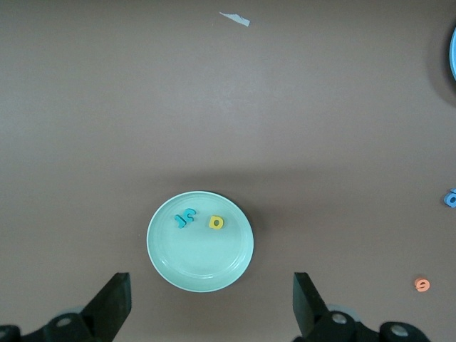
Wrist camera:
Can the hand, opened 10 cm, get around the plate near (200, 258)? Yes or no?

no

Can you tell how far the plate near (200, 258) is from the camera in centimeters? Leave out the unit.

53.4

